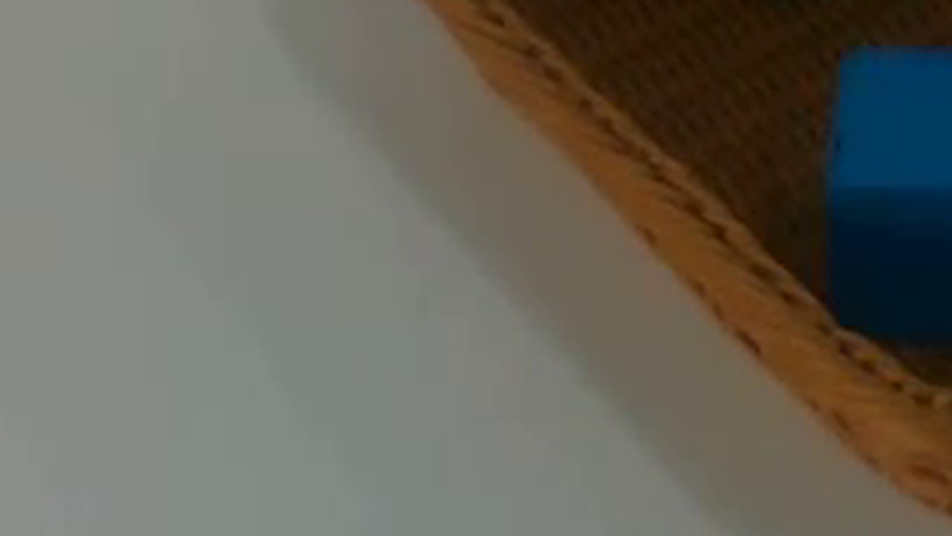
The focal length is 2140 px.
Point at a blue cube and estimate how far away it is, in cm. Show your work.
Position in the image: (939, 159)
Edges: (934, 345), (943, 51)
Apparent size = √((943 − 934)² + (345 − 51)²) = 294 px
True size ≈ 6.9 cm
Distance from the camera = focal length × true size / apparent size = 2140 × 6.9 / 294 = 50.2 cm
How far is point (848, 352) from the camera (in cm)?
44.7
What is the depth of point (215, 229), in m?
0.578
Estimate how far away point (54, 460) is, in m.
0.529
